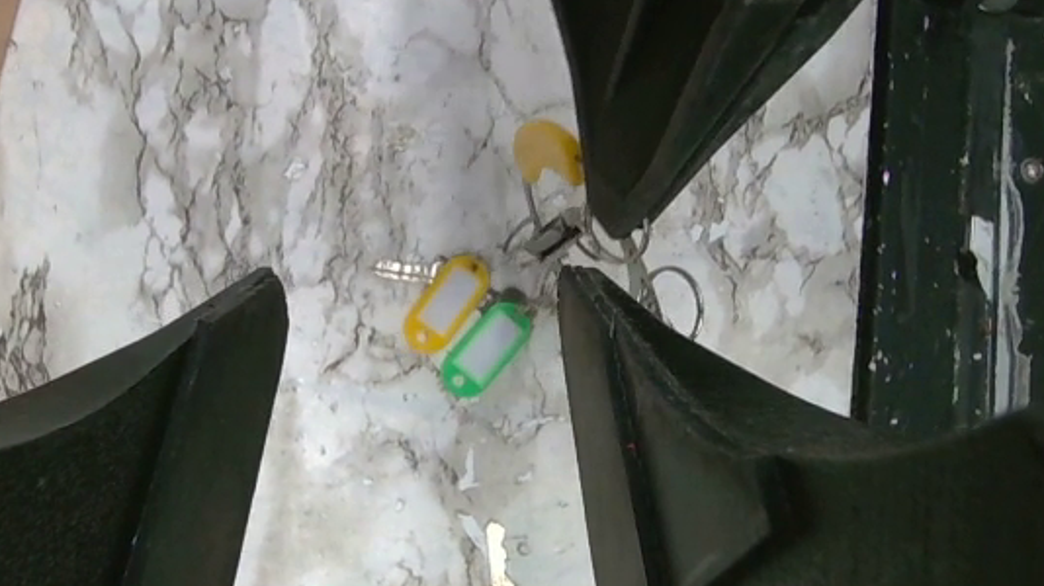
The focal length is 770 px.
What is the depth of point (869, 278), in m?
0.37
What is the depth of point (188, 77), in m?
0.35
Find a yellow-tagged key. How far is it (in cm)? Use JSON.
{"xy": [458, 290], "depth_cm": 35.0}
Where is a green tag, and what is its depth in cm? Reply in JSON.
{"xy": [497, 334], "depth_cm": 34.9}
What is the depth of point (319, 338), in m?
0.34
